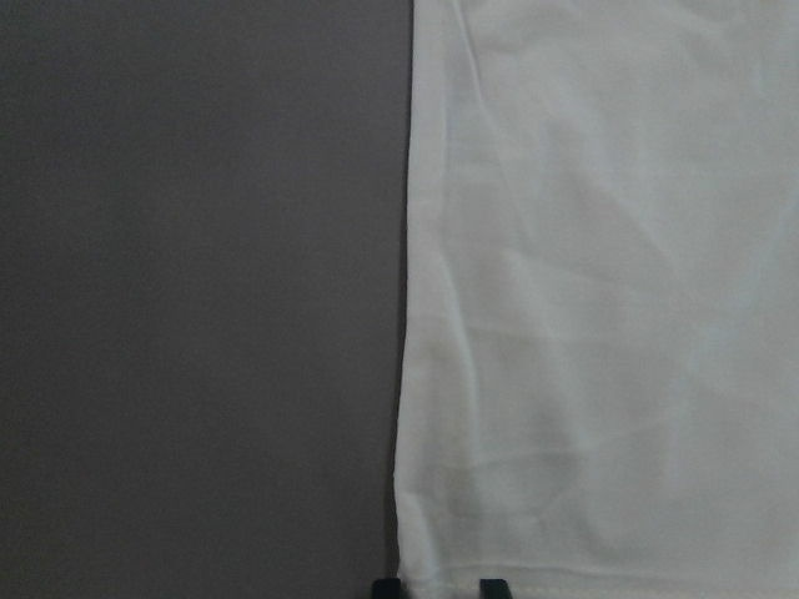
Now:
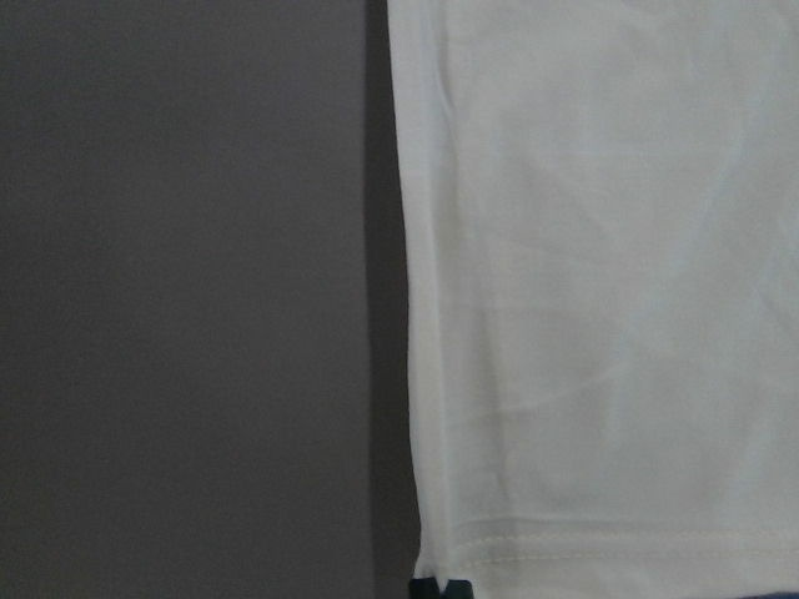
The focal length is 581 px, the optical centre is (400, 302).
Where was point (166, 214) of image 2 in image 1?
[184, 230]
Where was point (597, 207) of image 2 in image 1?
[655, 231]
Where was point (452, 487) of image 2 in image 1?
[490, 539]
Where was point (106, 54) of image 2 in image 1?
[126, 58]
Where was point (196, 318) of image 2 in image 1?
[213, 345]
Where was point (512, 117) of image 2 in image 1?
[562, 131]
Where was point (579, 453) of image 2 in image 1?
[633, 504]
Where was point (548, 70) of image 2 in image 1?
[603, 80]
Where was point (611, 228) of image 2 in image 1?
[670, 254]
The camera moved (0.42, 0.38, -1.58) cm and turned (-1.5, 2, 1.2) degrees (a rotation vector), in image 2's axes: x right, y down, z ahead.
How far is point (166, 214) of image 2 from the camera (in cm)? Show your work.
Same point in image 1: (184, 230)
Lens distortion: small
Without the rotation = (184, 230) rotated by (1.5, -2, -1.2) degrees = (158, 218)
Disparity in x = 158 - 166 = -8 px, too small to triangulate
Depth ≈ 17.1 cm
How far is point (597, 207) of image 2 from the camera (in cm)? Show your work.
Same point in image 1: (655, 231)
Lens distortion: small
Without the rotation = (655, 231) rotated by (1.5, -2, -1.2) degrees = (630, 212)
Disparity in x = 630 - 597 = 33 px
Pixels from centre = 630 - 400 = 230 px
Depth = (focal length × move right - pixels from centre × move ahead) / disparity = (581 × 0.42 - 230 × (-1.58)) / 33 = (244.02 - (-363.4)) / 33 = 607.42 / 33 = 18.4 cm
